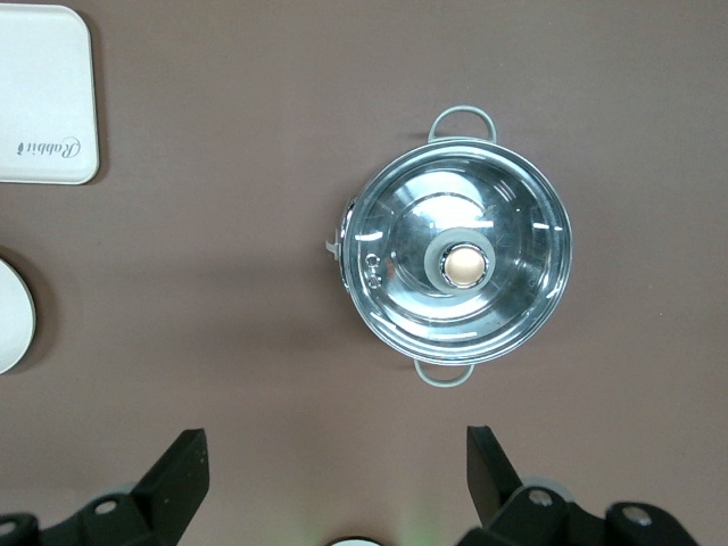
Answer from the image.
> What is the two-direction offset between the gripper axis and the pot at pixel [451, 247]?
Slide 9.3 cm right and 5.6 cm up.
> How much farther forward along the tool axis is the pot than the fingertips?
26.3 cm along the approach axis.
